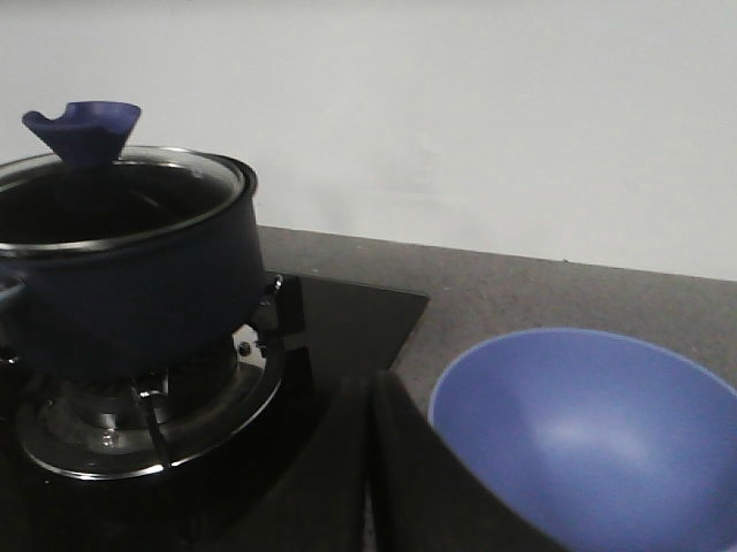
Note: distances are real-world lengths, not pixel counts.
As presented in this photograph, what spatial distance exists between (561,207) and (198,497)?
0.400 m

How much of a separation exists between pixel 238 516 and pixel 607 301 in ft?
1.098

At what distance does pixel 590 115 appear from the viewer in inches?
19.38

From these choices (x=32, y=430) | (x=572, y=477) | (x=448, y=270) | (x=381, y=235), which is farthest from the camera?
(x=381, y=235)

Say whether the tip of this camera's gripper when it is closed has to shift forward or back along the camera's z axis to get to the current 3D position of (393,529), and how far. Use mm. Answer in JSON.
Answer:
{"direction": "back", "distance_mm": 49}

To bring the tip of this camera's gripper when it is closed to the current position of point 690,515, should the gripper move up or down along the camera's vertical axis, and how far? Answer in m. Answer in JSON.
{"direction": "down", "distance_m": 0.086}

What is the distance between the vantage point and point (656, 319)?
1.474ft

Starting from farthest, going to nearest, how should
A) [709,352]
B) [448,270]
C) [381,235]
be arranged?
[381,235]
[448,270]
[709,352]

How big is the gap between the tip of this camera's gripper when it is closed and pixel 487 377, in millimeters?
210

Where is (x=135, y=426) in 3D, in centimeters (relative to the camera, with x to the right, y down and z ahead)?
(-14.5, 9.9, 34.7)

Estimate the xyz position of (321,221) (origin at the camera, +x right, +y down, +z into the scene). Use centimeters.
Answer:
(-5.8, -4.9, 64.0)

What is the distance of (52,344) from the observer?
286mm

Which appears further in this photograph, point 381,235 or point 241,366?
point 381,235

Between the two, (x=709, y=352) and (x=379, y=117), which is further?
(x=379, y=117)

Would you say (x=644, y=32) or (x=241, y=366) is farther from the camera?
(x=644, y=32)

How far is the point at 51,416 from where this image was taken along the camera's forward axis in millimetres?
365

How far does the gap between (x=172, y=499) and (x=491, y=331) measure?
257mm

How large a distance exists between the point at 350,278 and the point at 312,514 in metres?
0.467

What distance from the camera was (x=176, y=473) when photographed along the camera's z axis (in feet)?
1.077

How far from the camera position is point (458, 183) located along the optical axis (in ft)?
1.845

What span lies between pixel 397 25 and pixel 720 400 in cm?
39.9

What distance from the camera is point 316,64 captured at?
0.558m

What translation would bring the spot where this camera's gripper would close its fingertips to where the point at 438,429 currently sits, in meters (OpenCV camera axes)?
(0.031, 0.049, 0.158)

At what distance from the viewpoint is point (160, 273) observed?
0.287 meters

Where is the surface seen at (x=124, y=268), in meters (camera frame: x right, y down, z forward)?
(-0.120, 0.002, 0.274)

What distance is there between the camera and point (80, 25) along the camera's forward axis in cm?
63.0
